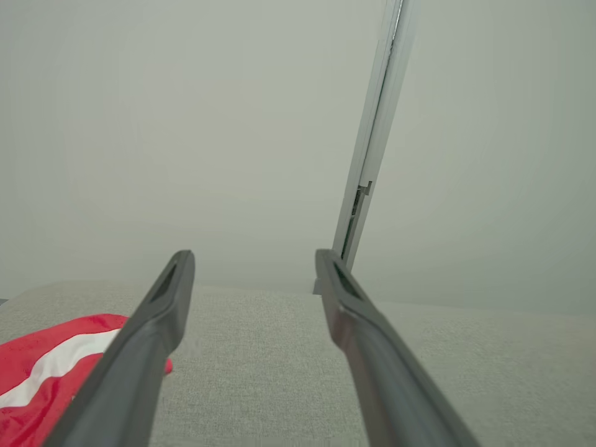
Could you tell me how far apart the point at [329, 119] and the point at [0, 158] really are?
The estimated distance from the point at [0, 158] to the point at [329, 119] is 74.2 centimetres.
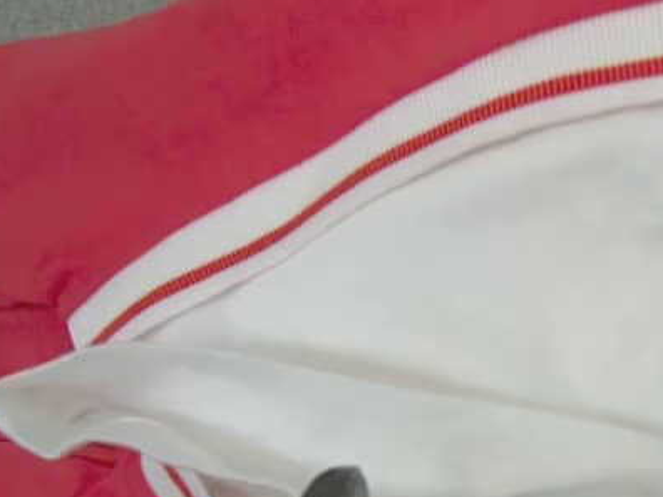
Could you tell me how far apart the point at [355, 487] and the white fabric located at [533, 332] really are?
The estimated distance from the white fabric located at [533, 332] to the point at [355, 487] is 5.2 centimetres.
